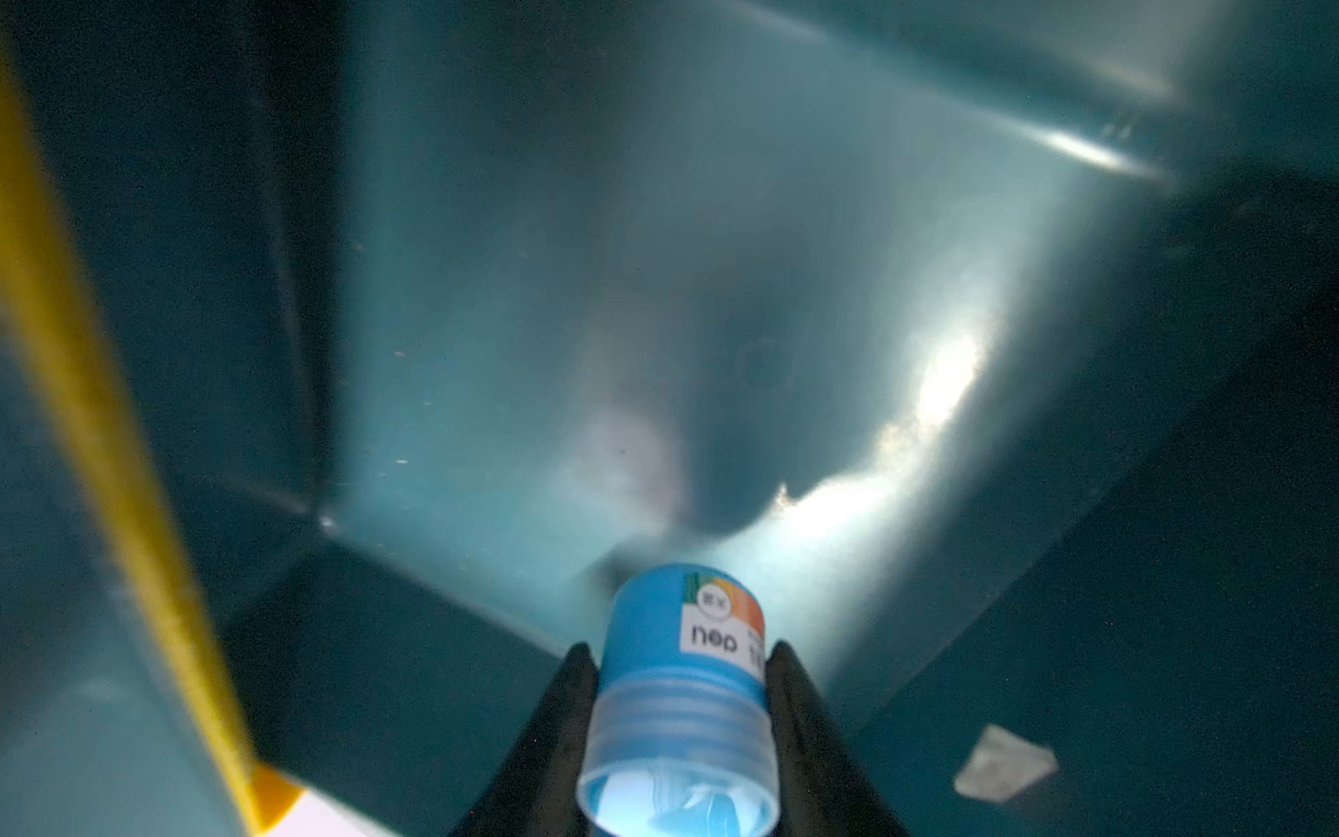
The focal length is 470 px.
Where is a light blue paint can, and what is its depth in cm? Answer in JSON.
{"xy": [681, 748], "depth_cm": 6.0}
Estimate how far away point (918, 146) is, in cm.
7.7
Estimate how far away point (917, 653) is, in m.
0.126
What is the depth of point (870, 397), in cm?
9.8
